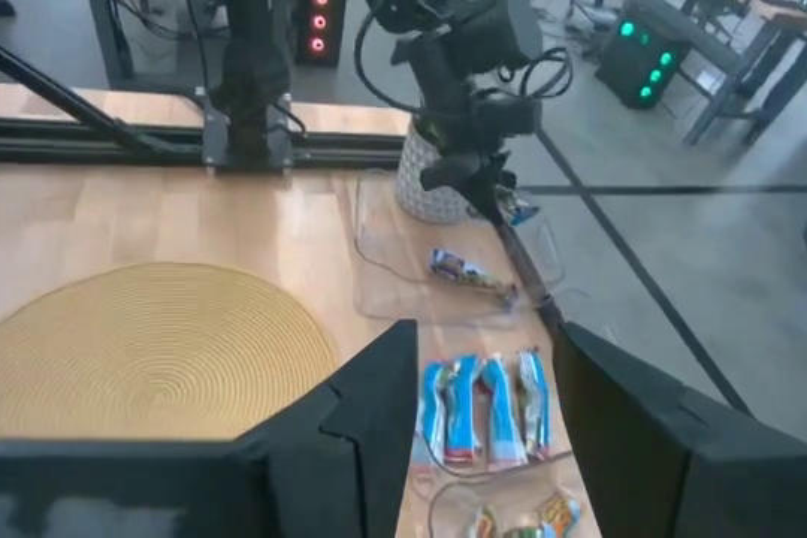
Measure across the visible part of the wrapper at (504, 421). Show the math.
Actual size ≈ 13.2 cm
Edges: (498, 354), (508, 466)
Size in the image = √((508 − 498)² + (466 − 354)²) = 112 px
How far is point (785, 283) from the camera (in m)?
2.416
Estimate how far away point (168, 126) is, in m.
0.716
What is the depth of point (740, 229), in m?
2.653
